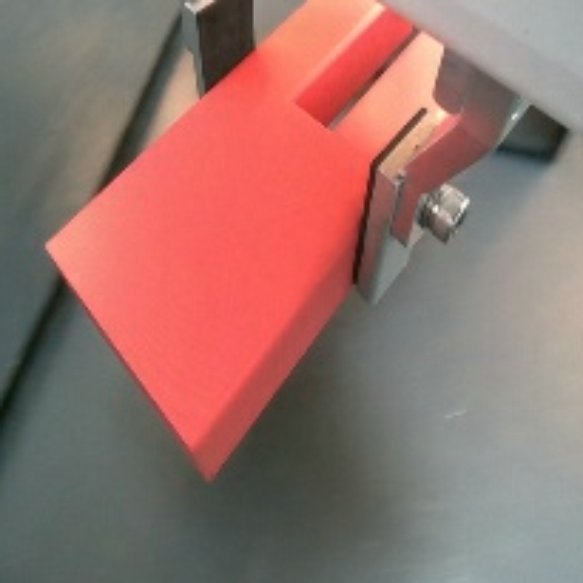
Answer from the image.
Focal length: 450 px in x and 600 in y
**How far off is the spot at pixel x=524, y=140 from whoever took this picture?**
9.2 inches

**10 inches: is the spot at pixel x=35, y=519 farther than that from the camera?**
no

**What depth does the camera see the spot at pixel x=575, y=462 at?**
6.8 inches

